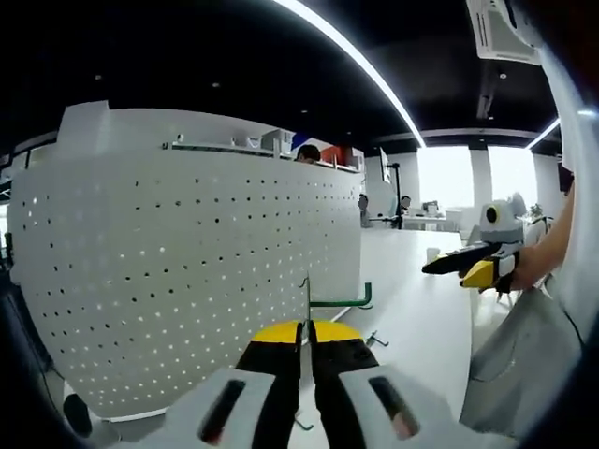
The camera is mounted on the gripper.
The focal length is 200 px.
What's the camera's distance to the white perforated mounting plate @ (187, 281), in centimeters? 21.0 centimeters
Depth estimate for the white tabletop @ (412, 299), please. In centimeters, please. 51.8 centimeters
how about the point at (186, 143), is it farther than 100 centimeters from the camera yep
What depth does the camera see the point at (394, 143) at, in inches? 186.5 inches
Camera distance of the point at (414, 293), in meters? 0.558 meters
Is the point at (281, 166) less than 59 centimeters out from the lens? yep
